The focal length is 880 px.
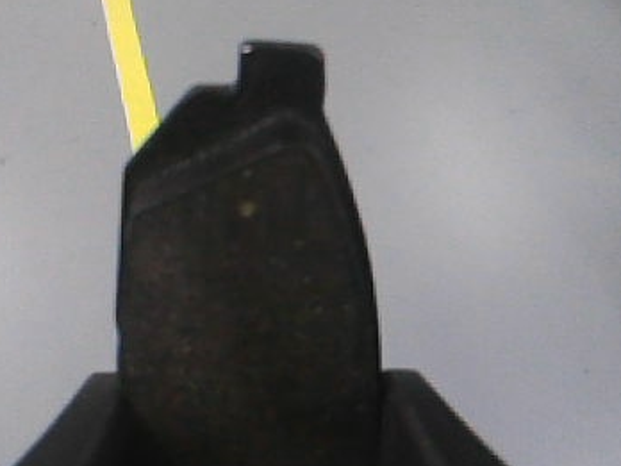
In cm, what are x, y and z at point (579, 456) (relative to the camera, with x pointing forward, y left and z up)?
(125.0, -36.5, -30.6)

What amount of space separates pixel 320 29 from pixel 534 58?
0.433m

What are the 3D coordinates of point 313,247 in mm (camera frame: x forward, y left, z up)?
(118, 0, -2)

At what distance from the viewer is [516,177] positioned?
5.186ft

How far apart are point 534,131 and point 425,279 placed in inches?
16.87

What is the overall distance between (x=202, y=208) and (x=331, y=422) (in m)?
0.034

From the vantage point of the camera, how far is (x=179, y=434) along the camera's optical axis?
12.3cm

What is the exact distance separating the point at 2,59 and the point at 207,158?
5.410 feet

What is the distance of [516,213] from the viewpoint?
5.007 feet

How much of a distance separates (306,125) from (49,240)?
1324 millimetres

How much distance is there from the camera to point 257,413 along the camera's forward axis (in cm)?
12.1

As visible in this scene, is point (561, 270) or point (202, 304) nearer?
point (202, 304)

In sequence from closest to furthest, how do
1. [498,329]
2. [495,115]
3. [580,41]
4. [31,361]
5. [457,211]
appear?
1. [31,361]
2. [498,329]
3. [457,211]
4. [495,115]
5. [580,41]

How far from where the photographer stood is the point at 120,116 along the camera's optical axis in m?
1.567

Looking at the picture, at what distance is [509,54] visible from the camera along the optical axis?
180.3 cm

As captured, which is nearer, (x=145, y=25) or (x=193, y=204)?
(x=193, y=204)

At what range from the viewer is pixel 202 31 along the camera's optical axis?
69.01 inches

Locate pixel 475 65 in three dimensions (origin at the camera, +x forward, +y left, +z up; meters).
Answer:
(1.771, -0.325, 0.333)

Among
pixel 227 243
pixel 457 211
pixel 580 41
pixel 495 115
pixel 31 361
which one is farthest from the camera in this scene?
pixel 580 41

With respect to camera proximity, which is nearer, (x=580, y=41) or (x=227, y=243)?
(x=227, y=243)

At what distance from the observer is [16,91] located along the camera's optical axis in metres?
1.583

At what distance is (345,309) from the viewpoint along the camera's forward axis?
4.69 inches

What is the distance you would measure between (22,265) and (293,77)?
4.264ft
